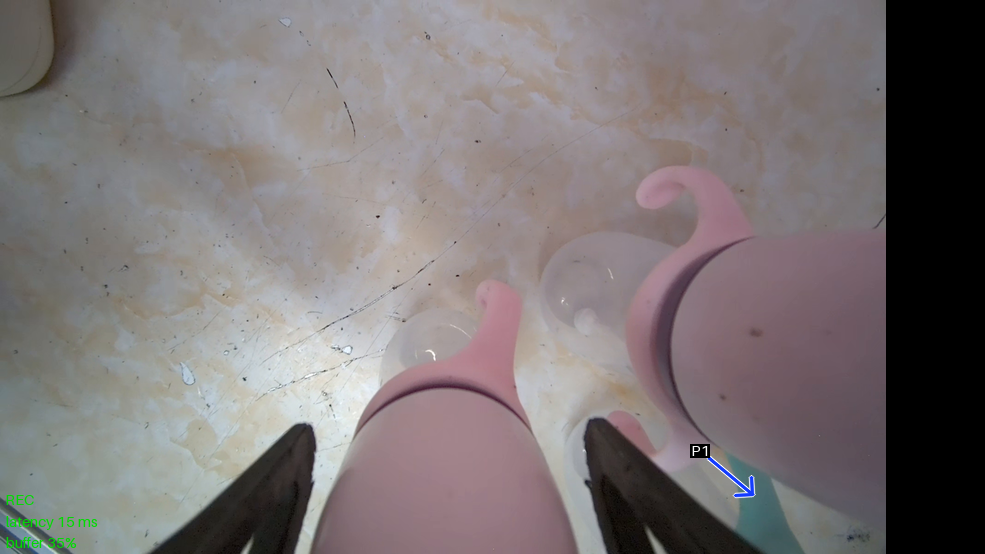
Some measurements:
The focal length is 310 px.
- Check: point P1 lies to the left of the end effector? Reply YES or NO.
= NO
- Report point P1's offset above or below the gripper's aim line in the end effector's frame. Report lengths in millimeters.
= 49 down
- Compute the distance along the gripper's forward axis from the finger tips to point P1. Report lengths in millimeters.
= 17
